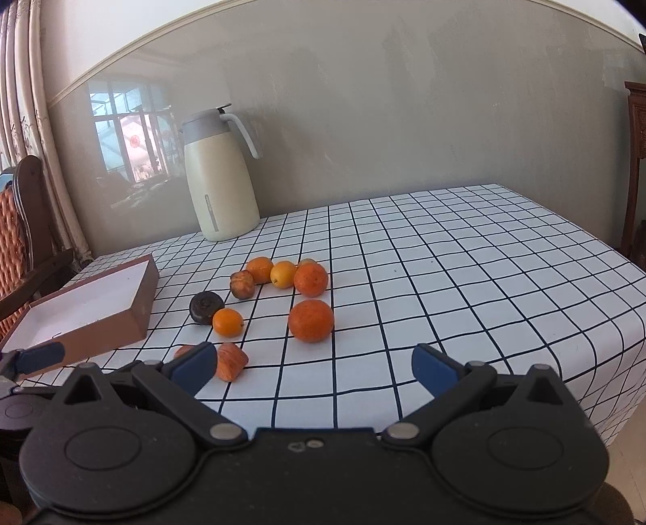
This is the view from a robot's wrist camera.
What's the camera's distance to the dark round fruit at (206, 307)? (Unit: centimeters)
Looks like 33.6cm.
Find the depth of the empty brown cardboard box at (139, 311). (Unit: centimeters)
I'd estimate 34.3cm.
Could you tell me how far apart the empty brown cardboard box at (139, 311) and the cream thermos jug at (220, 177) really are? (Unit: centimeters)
Close to 31.8cm.
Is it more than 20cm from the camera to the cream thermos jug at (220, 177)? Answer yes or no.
yes
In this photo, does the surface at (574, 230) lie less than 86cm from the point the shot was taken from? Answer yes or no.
yes
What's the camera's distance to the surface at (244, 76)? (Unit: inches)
I'd say 22.3in.
